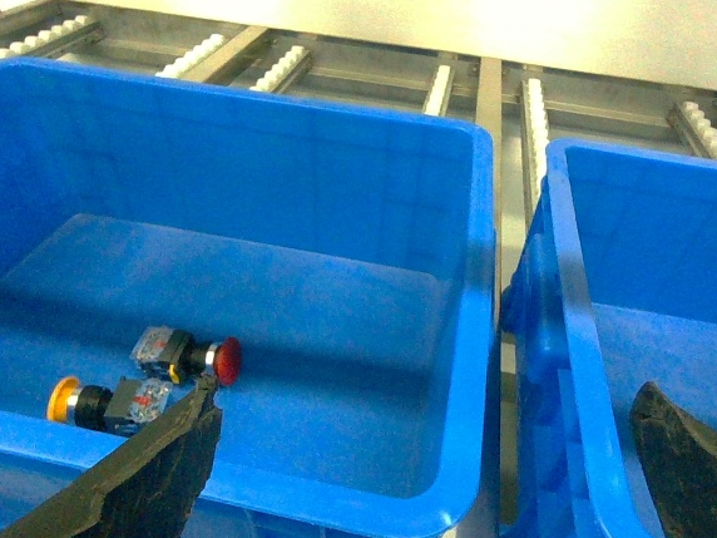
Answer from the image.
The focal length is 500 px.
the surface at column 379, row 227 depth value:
46.6 centimetres
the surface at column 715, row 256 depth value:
41.6 centimetres
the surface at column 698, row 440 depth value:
7.7 centimetres
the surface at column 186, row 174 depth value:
47.6 centimetres
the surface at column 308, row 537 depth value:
18.9 centimetres
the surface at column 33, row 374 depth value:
39.6 centimetres
